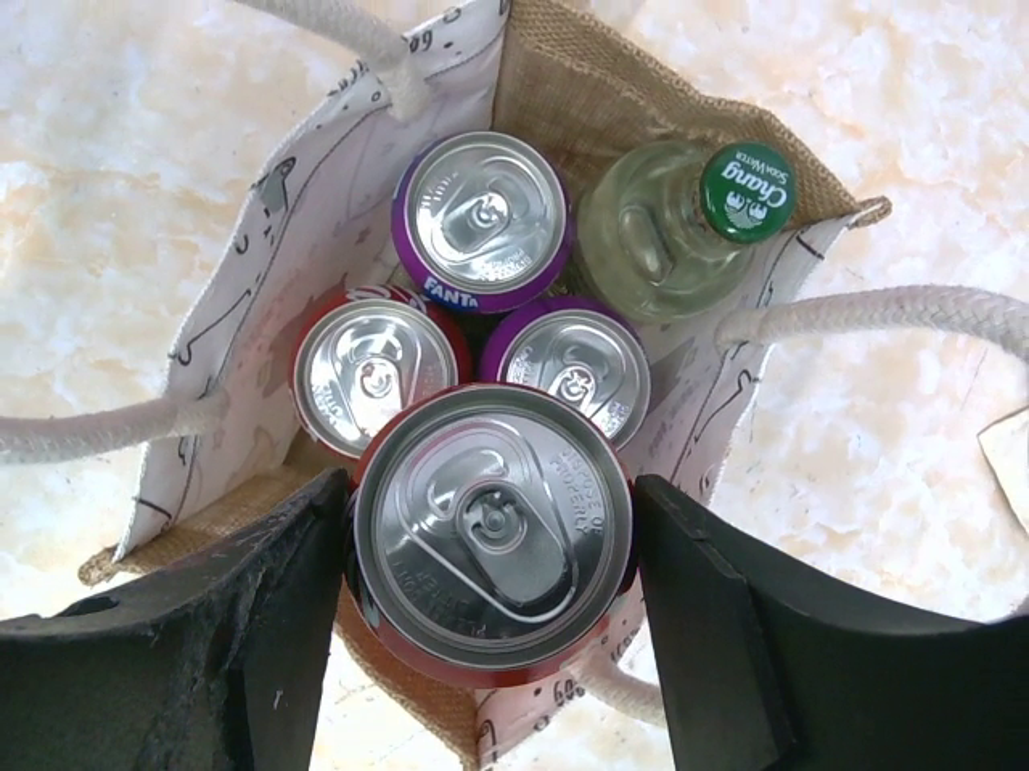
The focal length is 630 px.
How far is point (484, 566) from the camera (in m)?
0.12
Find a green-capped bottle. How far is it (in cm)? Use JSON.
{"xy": [672, 212], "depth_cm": 18.6}
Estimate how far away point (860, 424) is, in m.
0.36
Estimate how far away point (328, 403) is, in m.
0.21
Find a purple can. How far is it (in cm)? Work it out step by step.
Location: (563, 346)
Opposite edges: (501, 321), (649, 396)
Size in the image = sqrt((649 - 501)^2 + (396 - 321)^2) = 166 px
Real size: about 5.8 cm
Depth = focal length * real size / size in the image = 630 * 5.8 / 166 = 22.0 cm
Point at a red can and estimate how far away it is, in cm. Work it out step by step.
Location: (380, 349)
Opposite edges: (298, 413), (442, 310)
Size in the image = sqrt((442 - 298)^2 + (413 - 310)^2) = 177 px
Real size: about 5.8 cm
Depth = focal length * real size / size in the image = 630 * 5.8 / 177 = 20.6 cm
